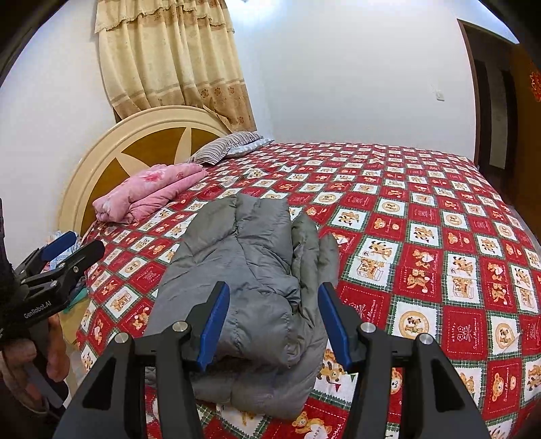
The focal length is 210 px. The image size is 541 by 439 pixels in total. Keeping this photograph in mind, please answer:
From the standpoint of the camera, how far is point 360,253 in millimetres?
388

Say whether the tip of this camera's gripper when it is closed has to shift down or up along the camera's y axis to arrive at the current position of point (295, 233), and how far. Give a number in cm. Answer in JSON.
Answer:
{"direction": "up", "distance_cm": 3.5}

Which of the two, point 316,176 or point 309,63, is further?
point 309,63

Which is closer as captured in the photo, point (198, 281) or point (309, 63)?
point (198, 281)

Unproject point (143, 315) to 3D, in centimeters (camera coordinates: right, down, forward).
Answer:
(-24.8, 16.1, 32.2)

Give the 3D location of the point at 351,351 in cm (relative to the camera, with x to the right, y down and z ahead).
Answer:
(3.0, 4.4, 6.4)

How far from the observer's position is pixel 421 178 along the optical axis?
640mm

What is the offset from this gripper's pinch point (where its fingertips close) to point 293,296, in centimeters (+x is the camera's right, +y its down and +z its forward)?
(2.2, 3.4, 9.1)

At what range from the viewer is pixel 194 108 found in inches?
55.65

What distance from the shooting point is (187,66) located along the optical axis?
119.1 cm

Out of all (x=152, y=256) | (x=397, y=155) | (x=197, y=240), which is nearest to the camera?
(x=197, y=240)

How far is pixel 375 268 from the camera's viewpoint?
1.134 feet

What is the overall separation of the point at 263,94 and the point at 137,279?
2.505 m

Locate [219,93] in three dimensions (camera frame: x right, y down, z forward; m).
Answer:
(-0.493, -1.299, 1.576)

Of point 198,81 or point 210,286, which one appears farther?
point 198,81

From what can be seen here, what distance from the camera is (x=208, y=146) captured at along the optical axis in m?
1.390

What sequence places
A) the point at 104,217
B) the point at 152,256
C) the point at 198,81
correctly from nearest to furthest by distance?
the point at 152,256 < the point at 104,217 < the point at 198,81

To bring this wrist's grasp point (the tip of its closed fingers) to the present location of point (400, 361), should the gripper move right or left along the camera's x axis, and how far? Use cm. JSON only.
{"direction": "right", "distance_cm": 4.9}

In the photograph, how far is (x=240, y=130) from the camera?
1856 millimetres

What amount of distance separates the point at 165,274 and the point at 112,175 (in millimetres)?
1180

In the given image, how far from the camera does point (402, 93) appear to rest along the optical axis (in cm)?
143.7

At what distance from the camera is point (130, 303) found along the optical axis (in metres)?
0.350

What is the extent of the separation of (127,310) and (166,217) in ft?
1.467

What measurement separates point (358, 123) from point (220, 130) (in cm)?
143.0

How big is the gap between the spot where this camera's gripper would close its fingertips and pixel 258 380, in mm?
143

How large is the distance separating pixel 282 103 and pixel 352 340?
2.653 m

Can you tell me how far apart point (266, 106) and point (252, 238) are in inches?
97.60
